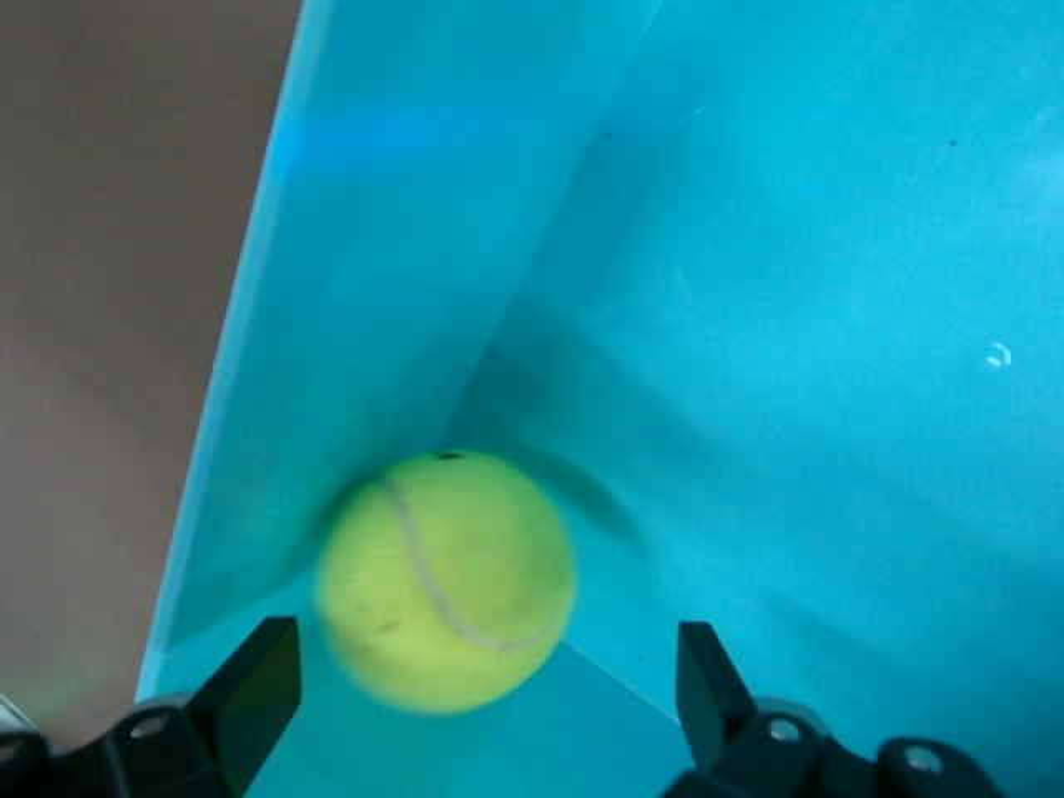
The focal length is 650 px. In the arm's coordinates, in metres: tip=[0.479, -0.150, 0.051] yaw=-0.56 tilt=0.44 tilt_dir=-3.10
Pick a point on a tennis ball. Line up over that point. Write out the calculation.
Tennis ball: pixel (444, 577)
Where the gripper would land: (493, 635)
Offset right in the image ≈ -0.006 m
Offset up in the image ≈ 0.025 m
Image right, in the arm's axes = (cos(yaw), sin(yaw)) = (cos(-0.56), sin(-0.56)) = (0.847, -0.531)
Image up, in the arm's axes = (-sin(yaw), cos(yaw)) = (0.531, 0.847)
Move = offset right × image right + offset up × image up = -0.006 × (0.847, -0.531) + 0.025 × (0.531, 0.847) = (0.008, 0.024) m
Target = tip + move = (0.479, -0.150) + (0.008, 0.024) = (0.487, -0.126) m
Length of the move = √(0.008² + 0.024²) = 0.025 m
Lined up before moving (within 0.02 m)? 0.025 ≥ 0.02, so no
